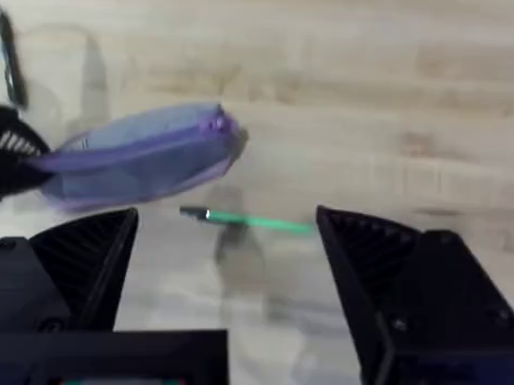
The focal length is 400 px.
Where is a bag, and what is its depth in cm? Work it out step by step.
Pixel: (140, 159)
Edge pixels: (47, 182), (238, 132)
Size in the image = √((238 - 47)² + (182 - 132)²) = 197 px
Physical size ≈ 19.6 cm
Distance from the camera = focal length × physical size / size in the image = 400 × 19.6 / 197 = 39.8 cm
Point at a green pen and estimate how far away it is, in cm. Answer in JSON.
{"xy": [203, 214], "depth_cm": 44.0}
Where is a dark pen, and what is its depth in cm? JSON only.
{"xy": [13, 74], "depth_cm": 49.4}
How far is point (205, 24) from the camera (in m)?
0.483
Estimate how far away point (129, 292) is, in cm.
44.6
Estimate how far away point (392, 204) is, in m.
0.428
